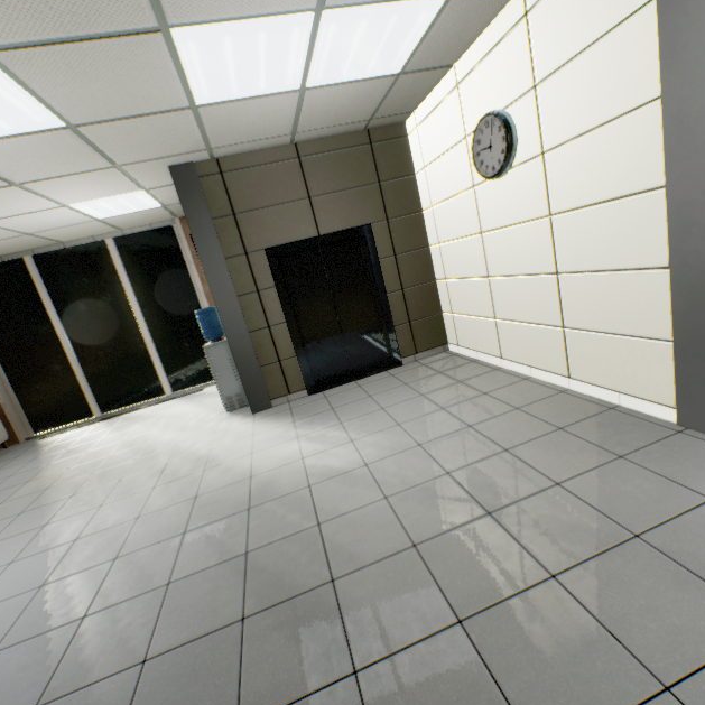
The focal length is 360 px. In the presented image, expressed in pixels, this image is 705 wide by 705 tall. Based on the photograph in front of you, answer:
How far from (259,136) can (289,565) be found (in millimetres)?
4299

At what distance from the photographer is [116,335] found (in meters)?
7.03

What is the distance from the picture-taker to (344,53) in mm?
2942

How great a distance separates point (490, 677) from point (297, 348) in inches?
160

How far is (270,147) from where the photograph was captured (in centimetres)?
453

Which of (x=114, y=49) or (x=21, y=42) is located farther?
(x=114, y=49)

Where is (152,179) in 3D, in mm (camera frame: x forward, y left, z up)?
(4583, 2561, 2219)

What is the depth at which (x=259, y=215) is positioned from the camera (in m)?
4.64

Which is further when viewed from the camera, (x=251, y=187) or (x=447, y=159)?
(x=251, y=187)

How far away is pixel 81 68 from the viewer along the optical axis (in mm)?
2352

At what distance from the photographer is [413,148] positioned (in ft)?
16.1

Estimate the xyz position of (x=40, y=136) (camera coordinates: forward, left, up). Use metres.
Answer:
(2.99, 2.61, 1.82)

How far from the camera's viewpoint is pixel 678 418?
2518mm

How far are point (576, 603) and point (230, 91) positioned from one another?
417 centimetres

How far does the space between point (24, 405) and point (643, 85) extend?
9.67m

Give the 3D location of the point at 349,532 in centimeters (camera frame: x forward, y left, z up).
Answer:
(233, 2, -117)

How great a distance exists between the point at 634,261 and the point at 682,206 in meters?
0.45

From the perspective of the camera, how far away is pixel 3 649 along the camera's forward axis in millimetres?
2109

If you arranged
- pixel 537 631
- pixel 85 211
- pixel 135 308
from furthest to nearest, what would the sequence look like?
pixel 135 308, pixel 85 211, pixel 537 631

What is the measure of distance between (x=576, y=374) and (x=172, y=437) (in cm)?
493

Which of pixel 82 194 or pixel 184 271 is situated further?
pixel 184 271

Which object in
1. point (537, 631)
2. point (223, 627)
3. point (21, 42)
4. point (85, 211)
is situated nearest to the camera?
point (537, 631)

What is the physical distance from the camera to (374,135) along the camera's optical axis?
482 cm
